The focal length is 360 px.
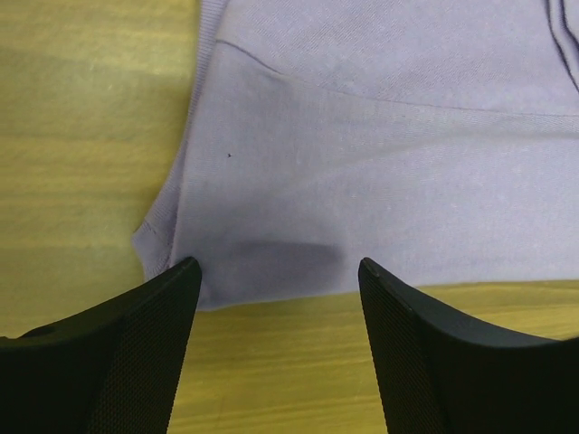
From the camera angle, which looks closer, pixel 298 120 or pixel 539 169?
pixel 298 120

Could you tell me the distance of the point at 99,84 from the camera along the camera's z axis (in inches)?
4.99

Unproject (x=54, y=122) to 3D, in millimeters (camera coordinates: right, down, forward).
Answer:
(-86, -36, 127)

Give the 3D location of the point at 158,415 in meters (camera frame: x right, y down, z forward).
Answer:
(-0.040, 0.059, 0.106)

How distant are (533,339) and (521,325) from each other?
16.9 cm

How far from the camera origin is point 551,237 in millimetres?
190

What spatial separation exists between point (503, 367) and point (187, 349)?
14.7cm

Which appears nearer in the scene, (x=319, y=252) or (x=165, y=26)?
(x=165, y=26)

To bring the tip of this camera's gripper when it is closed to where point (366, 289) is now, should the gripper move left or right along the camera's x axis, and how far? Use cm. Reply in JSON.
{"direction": "right", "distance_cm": 3.5}

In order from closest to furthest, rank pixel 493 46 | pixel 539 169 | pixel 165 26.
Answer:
pixel 165 26 < pixel 493 46 < pixel 539 169

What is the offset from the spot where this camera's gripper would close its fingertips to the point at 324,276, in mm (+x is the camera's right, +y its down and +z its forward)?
(22, 7, 20)

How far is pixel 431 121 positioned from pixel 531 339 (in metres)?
0.11

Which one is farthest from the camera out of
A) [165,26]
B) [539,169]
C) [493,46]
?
[539,169]

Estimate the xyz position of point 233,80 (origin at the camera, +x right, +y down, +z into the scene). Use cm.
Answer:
(-2.2, -5.4, 13.5)

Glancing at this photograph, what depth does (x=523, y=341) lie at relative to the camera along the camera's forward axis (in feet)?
0.21

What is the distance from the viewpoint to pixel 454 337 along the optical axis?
0.07 meters

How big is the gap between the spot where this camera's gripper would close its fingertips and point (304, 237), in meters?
0.02

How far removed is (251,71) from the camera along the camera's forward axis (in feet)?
0.45

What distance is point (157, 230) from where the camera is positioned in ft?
0.48

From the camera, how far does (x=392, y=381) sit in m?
0.10

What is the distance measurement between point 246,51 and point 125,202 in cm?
7.6

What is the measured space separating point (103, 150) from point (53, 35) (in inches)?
1.59

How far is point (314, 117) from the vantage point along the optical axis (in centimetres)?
14.5

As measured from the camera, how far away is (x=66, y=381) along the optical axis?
63mm

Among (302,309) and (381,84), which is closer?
(381,84)

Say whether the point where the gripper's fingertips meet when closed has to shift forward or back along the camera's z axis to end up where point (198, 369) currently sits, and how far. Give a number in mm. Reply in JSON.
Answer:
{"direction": "forward", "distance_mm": 21}

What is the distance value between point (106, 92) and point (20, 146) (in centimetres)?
3.7
